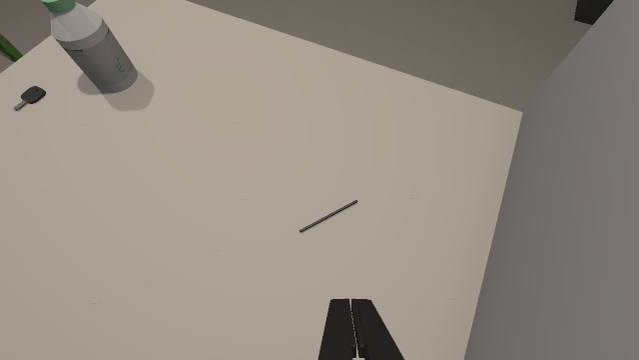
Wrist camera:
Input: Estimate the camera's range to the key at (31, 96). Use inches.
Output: 18.1 in
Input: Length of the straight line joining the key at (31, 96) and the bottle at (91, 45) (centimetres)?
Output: 15.0 cm
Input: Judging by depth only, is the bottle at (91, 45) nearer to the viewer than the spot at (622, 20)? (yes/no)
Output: no
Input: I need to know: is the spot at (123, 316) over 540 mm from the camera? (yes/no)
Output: no
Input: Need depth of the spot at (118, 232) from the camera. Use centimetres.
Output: 36.7 cm
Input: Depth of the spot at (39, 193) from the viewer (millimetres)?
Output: 391 mm
